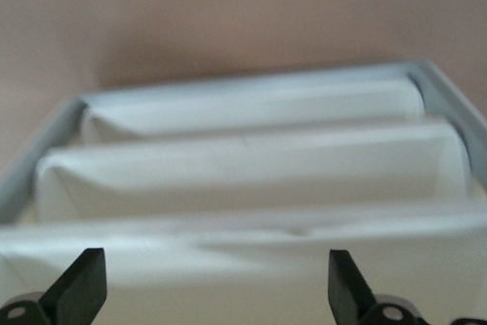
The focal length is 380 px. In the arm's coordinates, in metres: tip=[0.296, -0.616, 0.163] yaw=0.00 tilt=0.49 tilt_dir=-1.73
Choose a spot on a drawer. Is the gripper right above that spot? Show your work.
Drawer: pixel (247, 256)
Where the gripper would land: (221, 246)
Offset right in the image ≈ 0.012 m
Offset up in the image ≈ -0.006 m
Image right, in the arm's axes = (cos(yaw), sin(yaw)) = (cos(0.00), sin(0.00)) = (1.000, 0.000)
Image up, in the arm's axes = (-sin(yaw), cos(yaw)) = (0.000, 1.000)
Move = offset right * image right + offset up * image up = 0.012 * (1.000, 0.000) + (-0.006) * (0.000, 1.000) = (0.012, -0.006) m
New position = tip + move = (0.296, -0.616) + (0.012, -0.006) = (0.308, -0.622) m
Length of the move = sqrt(0.012^2 + (-0.006)^2) = 0.013 m
Lined up (within 0.02 m)? 0.013 < 0.02, so yes
